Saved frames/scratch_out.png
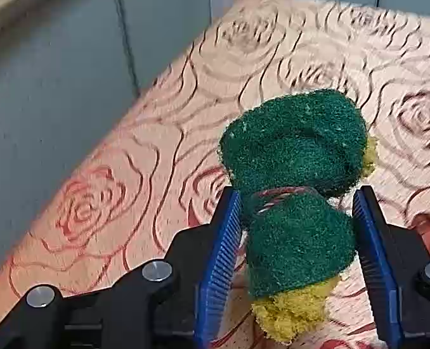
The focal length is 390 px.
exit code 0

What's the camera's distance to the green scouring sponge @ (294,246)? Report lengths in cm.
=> 10.4 cm
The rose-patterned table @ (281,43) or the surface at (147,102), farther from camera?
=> The rose-patterned table @ (281,43)
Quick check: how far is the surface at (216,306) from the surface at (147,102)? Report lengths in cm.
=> 26.2 cm
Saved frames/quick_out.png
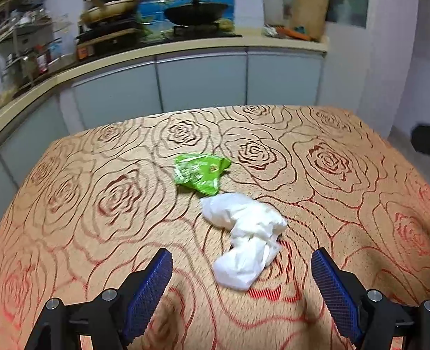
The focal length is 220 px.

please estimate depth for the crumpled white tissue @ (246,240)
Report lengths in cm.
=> 14.6 cm
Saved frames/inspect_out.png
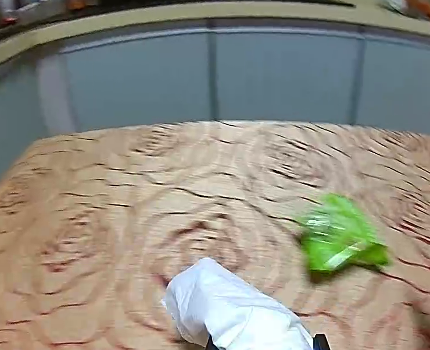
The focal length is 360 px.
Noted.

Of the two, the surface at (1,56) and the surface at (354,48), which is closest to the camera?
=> The surface at (1,56)
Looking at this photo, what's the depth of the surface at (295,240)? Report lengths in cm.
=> 22.7 cm
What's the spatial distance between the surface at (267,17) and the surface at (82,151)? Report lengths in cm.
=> 59.4 cm
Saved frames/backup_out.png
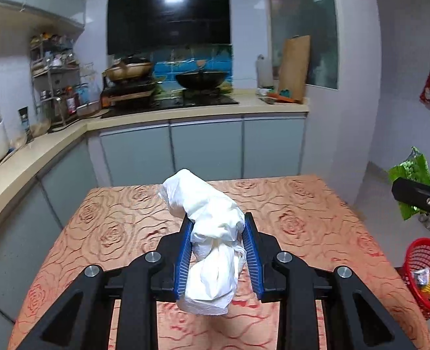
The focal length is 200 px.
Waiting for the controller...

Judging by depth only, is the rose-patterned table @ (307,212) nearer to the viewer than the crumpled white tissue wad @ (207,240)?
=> No
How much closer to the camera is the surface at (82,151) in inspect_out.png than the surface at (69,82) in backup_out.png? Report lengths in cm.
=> 64.9 cm
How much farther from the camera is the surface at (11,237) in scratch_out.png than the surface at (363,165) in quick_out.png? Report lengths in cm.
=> 19.4 cm
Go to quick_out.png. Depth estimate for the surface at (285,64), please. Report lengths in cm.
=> 82.5 cm
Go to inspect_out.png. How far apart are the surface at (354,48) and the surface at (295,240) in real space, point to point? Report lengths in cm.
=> 74.1 cm
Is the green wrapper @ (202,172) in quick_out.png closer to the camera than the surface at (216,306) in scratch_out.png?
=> No
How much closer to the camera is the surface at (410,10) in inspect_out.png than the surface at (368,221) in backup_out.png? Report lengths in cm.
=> 31.7 cm
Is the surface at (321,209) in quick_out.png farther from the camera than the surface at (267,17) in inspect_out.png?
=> No
